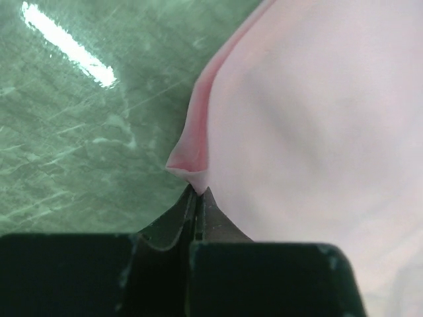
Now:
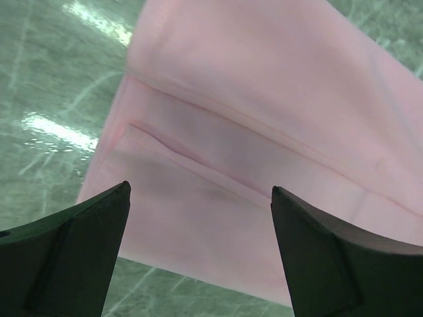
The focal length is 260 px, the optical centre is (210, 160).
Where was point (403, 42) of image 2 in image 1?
out of view
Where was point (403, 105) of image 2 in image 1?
out of view
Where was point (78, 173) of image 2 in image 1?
out of view
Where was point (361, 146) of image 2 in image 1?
out of view
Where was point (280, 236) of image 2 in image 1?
on the gripper
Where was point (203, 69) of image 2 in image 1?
out of view
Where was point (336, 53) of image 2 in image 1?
out of view
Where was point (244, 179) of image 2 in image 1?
out of view
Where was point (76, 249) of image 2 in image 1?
on the gripper
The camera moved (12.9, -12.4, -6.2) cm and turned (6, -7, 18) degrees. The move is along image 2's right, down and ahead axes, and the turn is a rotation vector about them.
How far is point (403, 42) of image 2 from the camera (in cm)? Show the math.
Match in image 1: out of view, so can't triangulate
Depth by eye ≈ 21.1 cm
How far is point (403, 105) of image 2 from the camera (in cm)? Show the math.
Match in image 1: out of view, so can't triangulate
Depth by eye ≈ 23.0 cm
